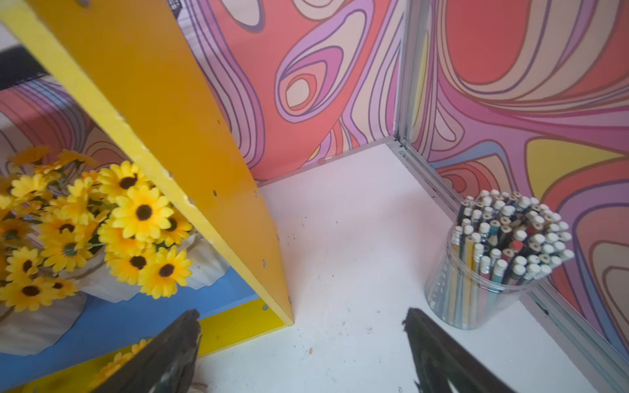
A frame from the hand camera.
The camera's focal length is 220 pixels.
Q1. Is more or less of the sunflower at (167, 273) found on the photo's right half than on its left half? Format: JSON
A1. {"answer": "less"}

Q2. Which of the gripper's sides, right or left, faces the sunflower from the wrist camera's view? Format: JSON
A2. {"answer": "left"}

